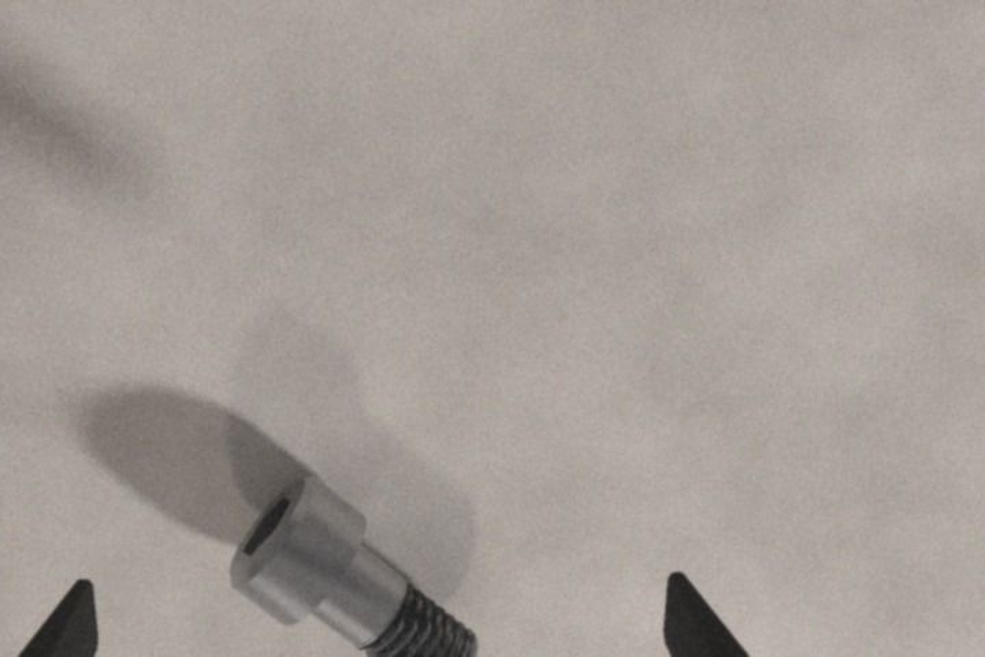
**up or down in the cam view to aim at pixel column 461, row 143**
up

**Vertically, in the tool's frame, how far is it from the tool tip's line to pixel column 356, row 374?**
up: 0.7 in

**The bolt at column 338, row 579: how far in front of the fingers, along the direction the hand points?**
approx. 1.8 in

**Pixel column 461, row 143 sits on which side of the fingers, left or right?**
right

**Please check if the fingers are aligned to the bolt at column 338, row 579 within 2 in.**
yes

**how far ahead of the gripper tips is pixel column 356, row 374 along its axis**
approx. 2.9 in

